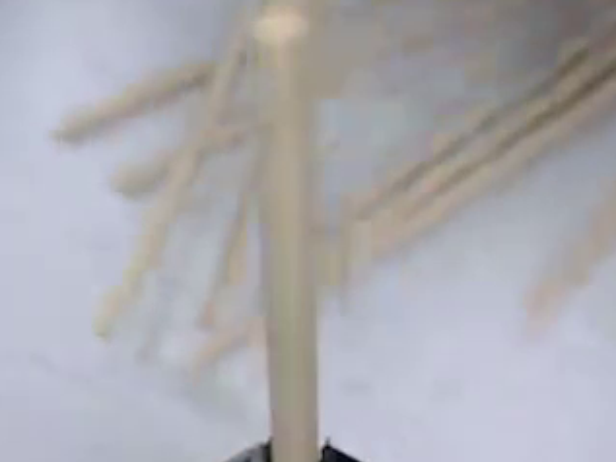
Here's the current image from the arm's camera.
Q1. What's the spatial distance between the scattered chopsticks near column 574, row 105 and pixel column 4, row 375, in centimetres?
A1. About 19.7 cm.

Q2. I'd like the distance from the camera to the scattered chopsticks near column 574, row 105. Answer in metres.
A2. 0.231 m from the camera.

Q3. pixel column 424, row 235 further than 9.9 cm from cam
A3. yes

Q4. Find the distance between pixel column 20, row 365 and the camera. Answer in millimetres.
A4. Roughly 291 mm from the viewpoint.

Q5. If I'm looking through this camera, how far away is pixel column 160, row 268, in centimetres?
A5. I'd say 27.2 cm.

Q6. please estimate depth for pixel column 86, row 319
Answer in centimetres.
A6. It's roughly 28.3 cm from the lens.

